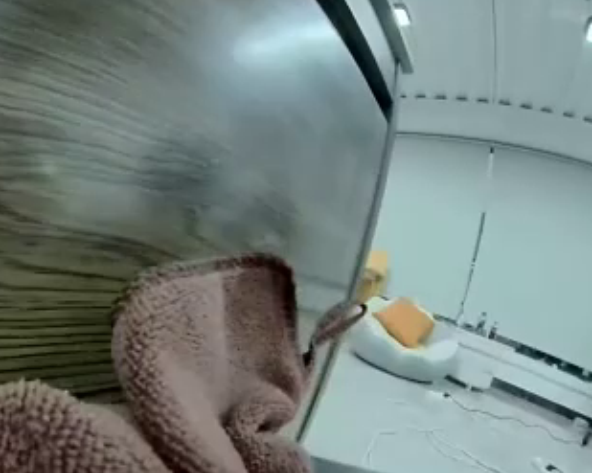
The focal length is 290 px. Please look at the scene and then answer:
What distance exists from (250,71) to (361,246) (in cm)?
17.6

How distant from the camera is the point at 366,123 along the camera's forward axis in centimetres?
22.9

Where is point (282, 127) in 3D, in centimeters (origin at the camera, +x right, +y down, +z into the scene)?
(-0.5, -5.1, 14.0)

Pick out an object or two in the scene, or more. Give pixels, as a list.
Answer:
- cloth (165, 452)

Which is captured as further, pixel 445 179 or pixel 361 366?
pixel 445 179

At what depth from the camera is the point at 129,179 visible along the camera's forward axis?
83mm

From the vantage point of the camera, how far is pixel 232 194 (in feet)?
0.382

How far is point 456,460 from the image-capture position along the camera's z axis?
0.963 metres

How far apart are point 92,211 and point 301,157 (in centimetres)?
10.8

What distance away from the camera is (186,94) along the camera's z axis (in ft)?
0.310

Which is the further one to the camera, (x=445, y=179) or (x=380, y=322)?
(x=445, y=179)

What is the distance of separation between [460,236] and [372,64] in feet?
11.767

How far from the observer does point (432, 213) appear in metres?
3.529

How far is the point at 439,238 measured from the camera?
3.425 meters

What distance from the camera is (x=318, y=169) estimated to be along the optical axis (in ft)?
0.562

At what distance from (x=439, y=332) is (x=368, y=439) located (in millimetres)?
1775

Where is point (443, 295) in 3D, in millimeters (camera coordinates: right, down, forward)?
(1678, 595, 3249)

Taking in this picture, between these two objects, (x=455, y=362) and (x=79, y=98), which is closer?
(x=79, y=98)
